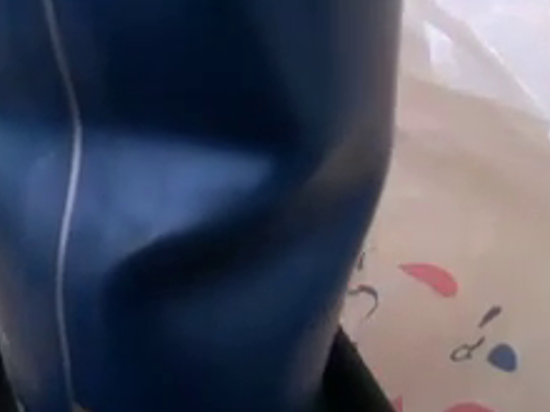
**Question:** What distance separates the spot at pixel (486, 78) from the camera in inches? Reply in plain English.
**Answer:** Somewhere near 7.2 inches.

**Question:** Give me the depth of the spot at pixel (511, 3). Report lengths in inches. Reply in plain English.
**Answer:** I'd say 7.1 inches.

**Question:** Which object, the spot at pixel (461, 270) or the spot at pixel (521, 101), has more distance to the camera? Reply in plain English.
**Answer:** That's the spot at pixel (461, 270).

